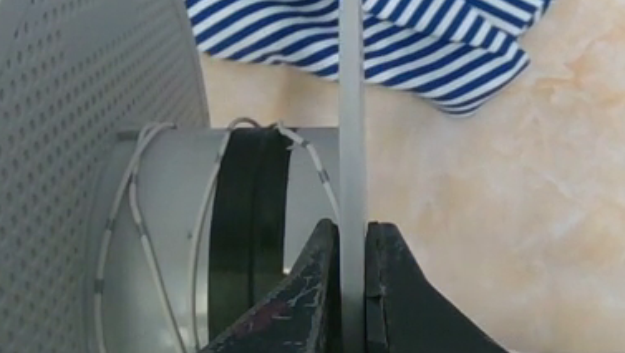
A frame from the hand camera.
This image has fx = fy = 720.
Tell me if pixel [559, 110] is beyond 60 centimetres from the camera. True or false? False
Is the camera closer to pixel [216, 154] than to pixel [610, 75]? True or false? True
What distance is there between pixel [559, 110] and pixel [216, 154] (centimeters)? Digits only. 29
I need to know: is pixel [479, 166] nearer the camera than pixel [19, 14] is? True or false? False
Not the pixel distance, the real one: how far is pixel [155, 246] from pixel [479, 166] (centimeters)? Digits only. 27
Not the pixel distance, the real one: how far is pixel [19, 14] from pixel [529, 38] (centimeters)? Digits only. 34
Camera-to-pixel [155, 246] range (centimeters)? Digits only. 17
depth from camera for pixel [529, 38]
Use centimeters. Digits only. 42
